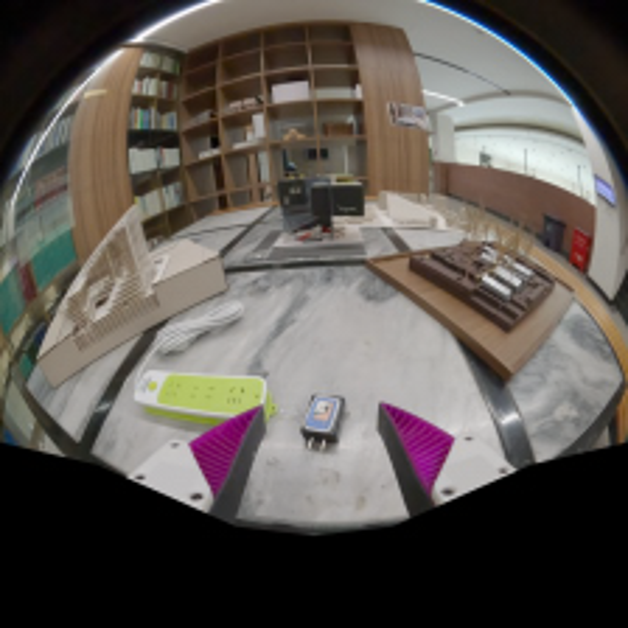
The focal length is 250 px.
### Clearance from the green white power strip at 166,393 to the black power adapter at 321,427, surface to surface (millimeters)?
Around 44 millimetres

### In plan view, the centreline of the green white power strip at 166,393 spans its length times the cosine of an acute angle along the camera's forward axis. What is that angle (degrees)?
Around 85°

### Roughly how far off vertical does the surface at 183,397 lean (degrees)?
Around 88°

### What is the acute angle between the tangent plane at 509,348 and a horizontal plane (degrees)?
Around 0°

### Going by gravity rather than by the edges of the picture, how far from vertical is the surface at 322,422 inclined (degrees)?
Around 88°

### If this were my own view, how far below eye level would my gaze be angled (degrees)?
Around 34°

